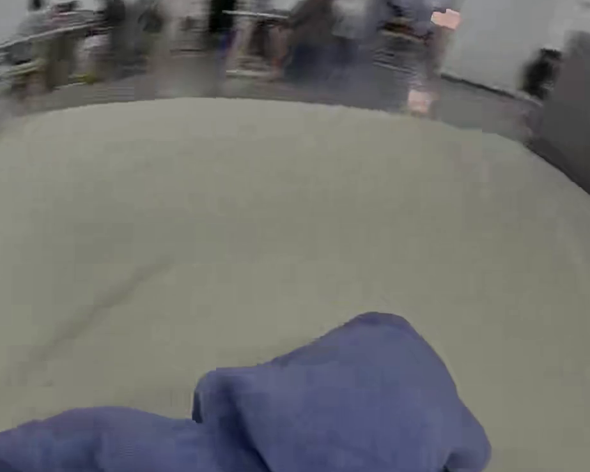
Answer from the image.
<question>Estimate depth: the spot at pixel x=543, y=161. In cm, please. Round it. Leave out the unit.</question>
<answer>107</answer>
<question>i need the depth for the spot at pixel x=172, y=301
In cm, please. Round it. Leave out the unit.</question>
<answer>38</answer>
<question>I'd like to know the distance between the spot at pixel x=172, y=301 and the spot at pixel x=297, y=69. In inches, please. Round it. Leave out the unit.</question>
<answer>181</answer>
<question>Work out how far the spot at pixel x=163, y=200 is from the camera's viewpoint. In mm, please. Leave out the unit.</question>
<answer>559</answer>
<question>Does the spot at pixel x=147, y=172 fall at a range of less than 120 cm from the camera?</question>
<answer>yes</answer>
